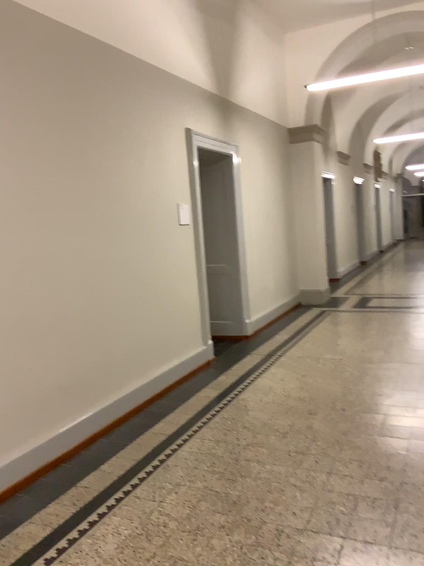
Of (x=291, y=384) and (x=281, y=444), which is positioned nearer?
(x=281, y=444)

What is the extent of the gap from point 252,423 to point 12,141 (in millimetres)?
2545

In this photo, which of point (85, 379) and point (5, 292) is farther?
point (85, 379)

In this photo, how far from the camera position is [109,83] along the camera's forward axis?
4179mm

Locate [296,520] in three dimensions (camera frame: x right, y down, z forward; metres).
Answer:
(0.42, 1.18, 2.61)

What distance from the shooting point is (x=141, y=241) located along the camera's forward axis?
15.0ft

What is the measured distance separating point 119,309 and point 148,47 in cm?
249

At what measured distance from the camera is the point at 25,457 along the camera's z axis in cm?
322

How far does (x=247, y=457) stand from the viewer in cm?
330

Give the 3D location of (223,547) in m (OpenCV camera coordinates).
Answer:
(0.05, 1.23, 2.45)

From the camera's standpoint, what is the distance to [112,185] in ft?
13.7

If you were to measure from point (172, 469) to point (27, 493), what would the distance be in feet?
2.80

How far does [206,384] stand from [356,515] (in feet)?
7.73

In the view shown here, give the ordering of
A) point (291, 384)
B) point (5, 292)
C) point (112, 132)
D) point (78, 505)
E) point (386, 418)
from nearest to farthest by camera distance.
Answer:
point (78, 505) < point (5, 292) < point (386, 418) < point (112, 132) < point (291, 384)

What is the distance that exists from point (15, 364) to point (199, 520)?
1.46 metres

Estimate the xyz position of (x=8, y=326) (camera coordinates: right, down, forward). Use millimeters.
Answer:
(-1255, 265, 3165)

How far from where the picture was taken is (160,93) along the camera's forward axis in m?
4.93

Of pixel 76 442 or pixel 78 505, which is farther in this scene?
pixel 76 442

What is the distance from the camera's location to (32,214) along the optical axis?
336 cm

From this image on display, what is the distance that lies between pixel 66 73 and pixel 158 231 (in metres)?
1.63

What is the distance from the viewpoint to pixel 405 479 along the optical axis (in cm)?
292

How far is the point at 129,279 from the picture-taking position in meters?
4.39

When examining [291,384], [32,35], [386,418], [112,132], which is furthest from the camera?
[291,384]
